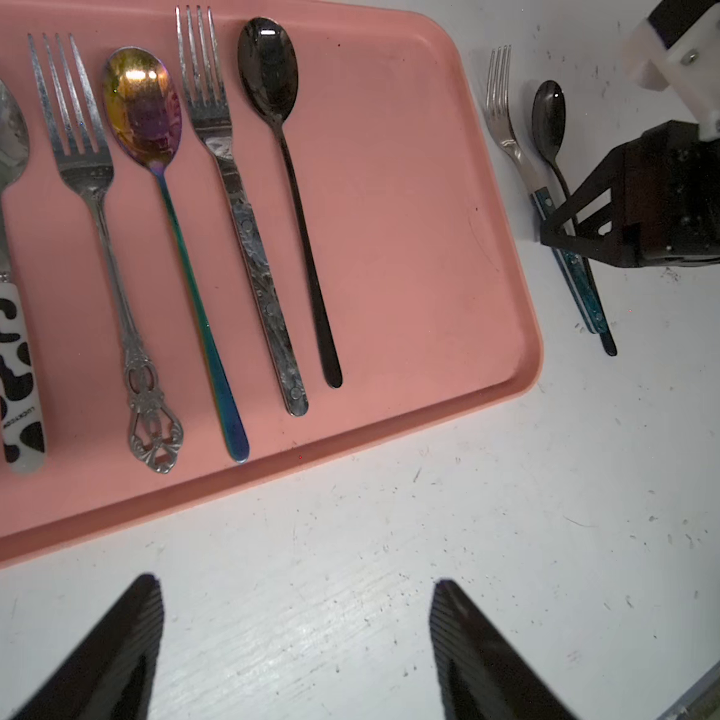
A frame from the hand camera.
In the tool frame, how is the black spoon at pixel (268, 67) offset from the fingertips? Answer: 0.019 m left, 0.123 m up, 0.232 m forward
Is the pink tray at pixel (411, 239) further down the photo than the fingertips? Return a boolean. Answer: False
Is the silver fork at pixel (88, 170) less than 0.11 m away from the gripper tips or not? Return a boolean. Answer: False
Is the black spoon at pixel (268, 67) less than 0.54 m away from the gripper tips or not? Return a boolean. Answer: True
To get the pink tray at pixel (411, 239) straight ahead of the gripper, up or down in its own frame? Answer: Up
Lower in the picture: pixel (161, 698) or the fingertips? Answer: Pixel (161, 698)
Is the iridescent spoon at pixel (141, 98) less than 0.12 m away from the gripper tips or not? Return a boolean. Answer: False
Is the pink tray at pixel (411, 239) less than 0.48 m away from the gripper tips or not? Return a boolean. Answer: True
